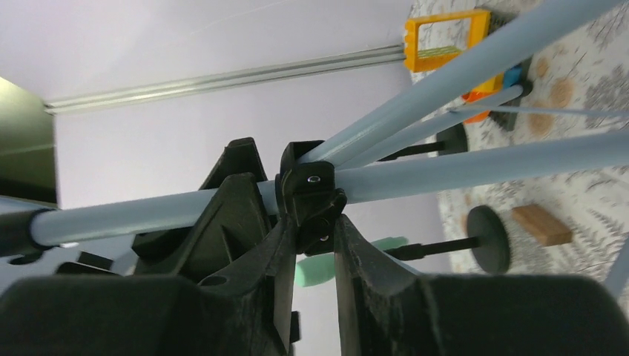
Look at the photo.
Input: fingertips to the pole near column 540, row 26 under 4 centimetres?
Output: no
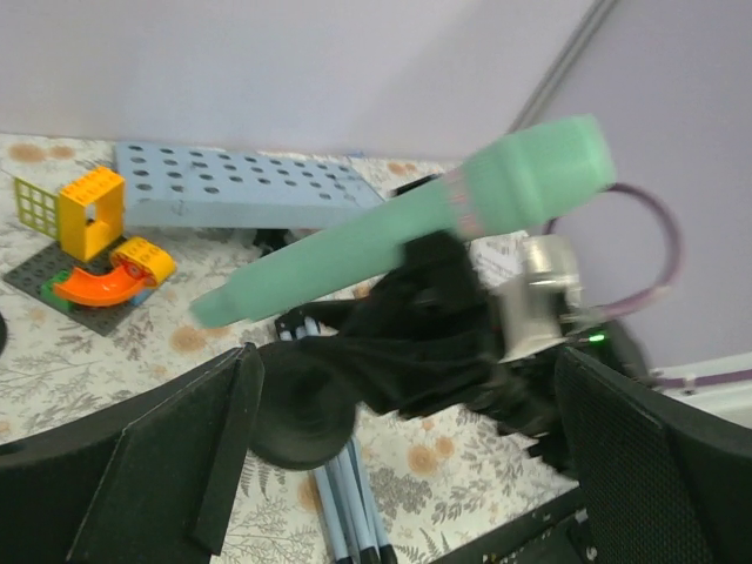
Input: fingertips to the mic near column 543, row 169 under 4.9 centimetres?
Output: no
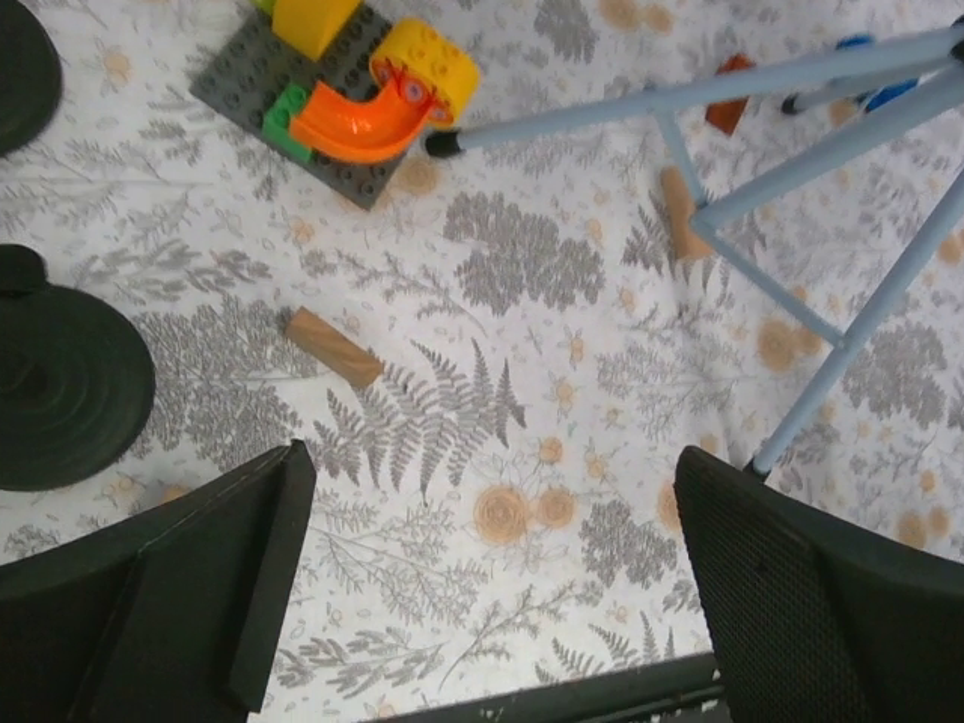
Input: fingertips to the black hub near column 32, row 437 under 50 centimetres?
Output: yes
